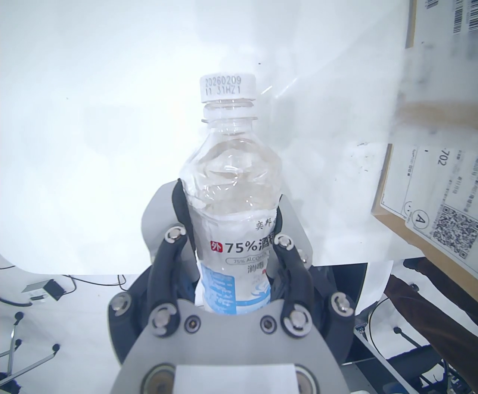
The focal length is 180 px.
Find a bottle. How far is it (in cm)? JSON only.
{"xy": [231, 178], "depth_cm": 9.2}
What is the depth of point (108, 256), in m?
0.21
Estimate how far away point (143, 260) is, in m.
0.21
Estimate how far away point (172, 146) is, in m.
0.15
